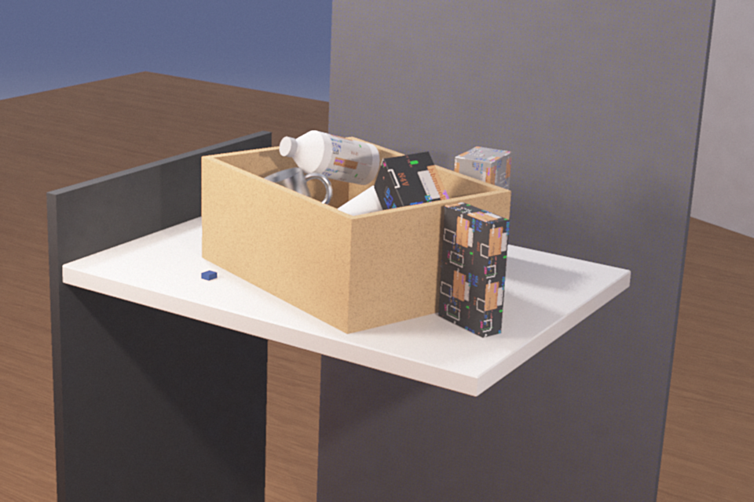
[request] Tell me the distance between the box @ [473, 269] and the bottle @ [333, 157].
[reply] ~1.2 ft.
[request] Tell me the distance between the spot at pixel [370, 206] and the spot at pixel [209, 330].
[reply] ~1.9 ft.
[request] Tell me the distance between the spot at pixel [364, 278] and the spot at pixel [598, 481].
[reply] ~3.2 ft.
